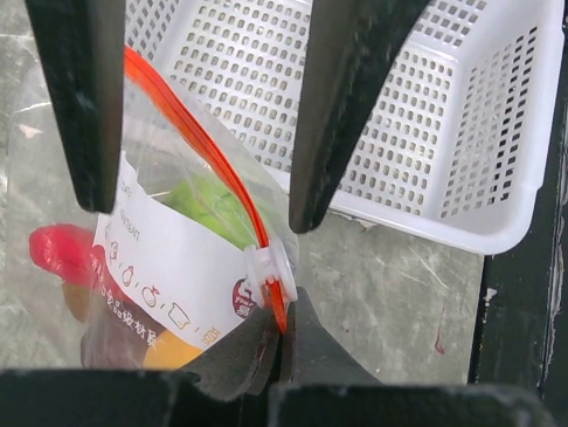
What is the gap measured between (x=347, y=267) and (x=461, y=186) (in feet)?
0.40

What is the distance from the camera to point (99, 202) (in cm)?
9.1

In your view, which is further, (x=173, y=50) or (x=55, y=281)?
(x=173, y=50)

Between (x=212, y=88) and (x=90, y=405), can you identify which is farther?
(x=212, y=88)

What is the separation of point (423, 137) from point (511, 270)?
151 mm

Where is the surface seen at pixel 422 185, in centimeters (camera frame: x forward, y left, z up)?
(42.8, -13.1, 2.6)

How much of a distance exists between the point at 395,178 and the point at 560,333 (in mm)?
208

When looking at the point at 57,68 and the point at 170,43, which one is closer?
the point at 57,68

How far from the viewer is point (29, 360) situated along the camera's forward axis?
34.7 cm

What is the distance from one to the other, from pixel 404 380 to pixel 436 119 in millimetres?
246

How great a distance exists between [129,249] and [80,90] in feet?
0.41

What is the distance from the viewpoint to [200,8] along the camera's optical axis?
1.480ft

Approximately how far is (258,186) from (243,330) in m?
0.19

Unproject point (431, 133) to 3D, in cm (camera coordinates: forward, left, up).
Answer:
(43.8, -14.2, 7.6)

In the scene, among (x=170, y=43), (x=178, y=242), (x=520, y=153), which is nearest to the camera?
(x=178, y=242)

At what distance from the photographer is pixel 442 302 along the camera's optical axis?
0.40m

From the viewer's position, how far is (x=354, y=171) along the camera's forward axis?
421mm

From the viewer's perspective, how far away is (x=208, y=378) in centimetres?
7.5

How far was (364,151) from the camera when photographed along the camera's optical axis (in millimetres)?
425

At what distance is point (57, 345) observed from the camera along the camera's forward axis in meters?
0.35

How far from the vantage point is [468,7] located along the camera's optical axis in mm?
421

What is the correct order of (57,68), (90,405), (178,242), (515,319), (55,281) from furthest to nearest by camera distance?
(515,319) → (55,281) → (178,242) → (57,68) → (90,405)

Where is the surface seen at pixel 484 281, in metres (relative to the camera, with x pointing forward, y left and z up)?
(0.408, -0.184, -0.062)
